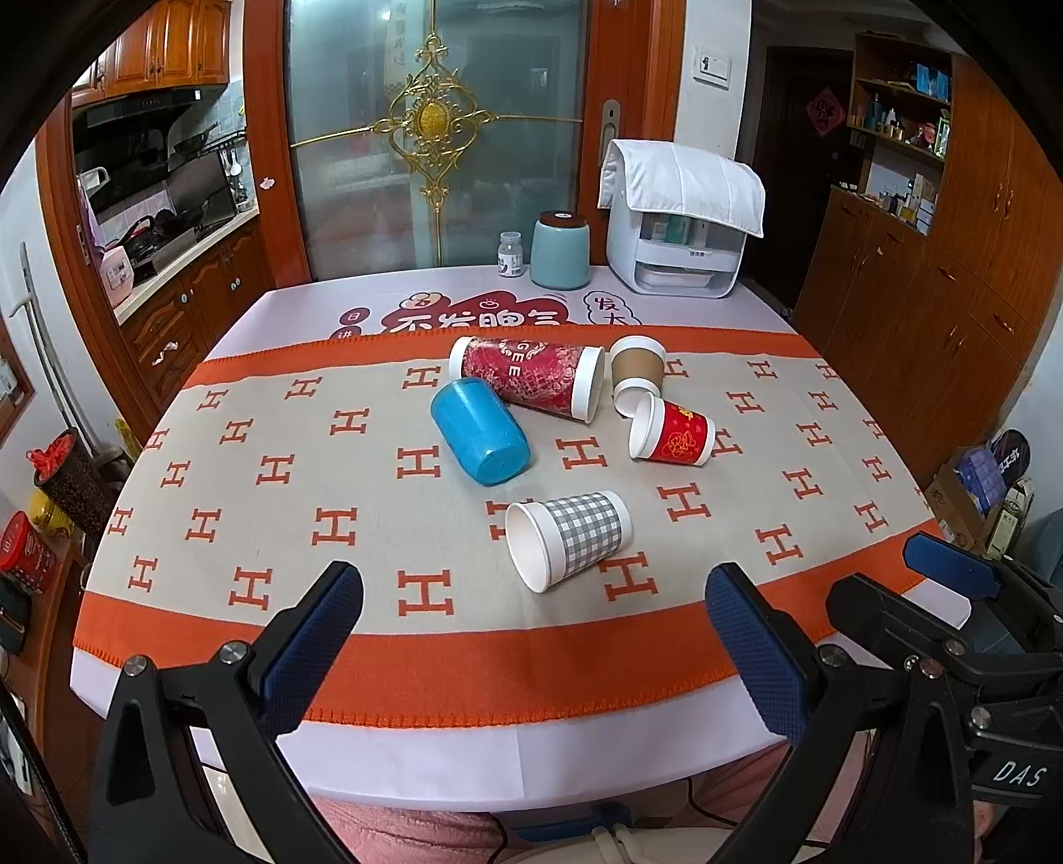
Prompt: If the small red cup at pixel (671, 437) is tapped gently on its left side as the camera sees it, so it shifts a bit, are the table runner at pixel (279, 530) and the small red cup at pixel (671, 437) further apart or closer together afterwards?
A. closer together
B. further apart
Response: B

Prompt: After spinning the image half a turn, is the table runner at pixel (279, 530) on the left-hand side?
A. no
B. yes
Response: A

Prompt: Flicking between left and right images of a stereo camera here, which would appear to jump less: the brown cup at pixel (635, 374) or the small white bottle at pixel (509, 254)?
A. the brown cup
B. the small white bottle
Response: B

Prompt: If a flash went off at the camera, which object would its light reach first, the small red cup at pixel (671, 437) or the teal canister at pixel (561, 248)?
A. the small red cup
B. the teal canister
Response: A

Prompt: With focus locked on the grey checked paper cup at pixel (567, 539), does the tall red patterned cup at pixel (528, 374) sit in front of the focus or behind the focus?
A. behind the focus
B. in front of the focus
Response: A

